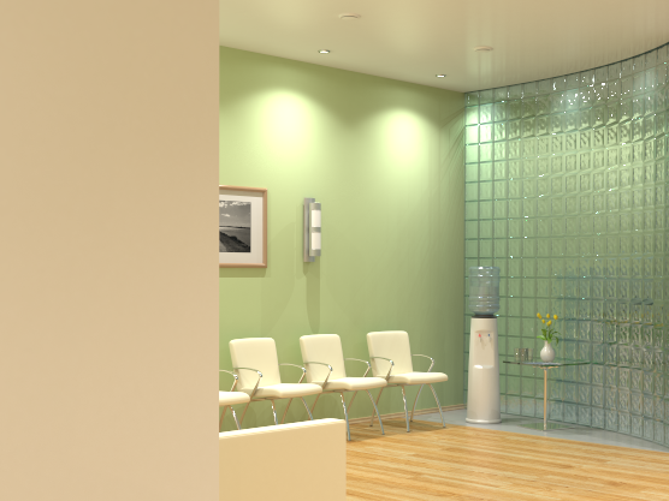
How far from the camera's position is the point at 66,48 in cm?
365

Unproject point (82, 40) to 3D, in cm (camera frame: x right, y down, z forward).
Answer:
(-84, -70, 370)

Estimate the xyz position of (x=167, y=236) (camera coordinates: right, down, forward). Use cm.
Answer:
(-59, -5, 391)

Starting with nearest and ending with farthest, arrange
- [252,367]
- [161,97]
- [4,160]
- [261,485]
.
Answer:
[4,160] < [161,97] < [261,485] < [252,367]

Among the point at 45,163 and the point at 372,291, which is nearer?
the point at 45,163

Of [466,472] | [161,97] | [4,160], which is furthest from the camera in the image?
[466,472]

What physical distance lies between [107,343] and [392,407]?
7.00 m

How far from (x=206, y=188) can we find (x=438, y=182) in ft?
23.5

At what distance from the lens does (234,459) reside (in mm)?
4612

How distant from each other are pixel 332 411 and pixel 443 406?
5.07 ft

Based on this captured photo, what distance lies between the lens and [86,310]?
3682 millimetres

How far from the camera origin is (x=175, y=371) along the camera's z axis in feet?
12.8

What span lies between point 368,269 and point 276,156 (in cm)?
151

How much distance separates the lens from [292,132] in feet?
31.8

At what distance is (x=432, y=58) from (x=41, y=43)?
6.26 meters

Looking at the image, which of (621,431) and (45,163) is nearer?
(45,163)

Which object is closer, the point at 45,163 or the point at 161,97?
the point at 45,163

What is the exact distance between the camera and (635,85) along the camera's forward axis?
922 centimetres

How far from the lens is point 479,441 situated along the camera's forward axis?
9.00 meters

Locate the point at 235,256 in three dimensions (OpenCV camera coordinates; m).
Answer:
(-0.84, 0.05, 9.23)

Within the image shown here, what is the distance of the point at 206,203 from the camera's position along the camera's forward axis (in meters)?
4.02

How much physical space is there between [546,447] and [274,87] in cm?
392

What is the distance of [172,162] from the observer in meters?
3.92
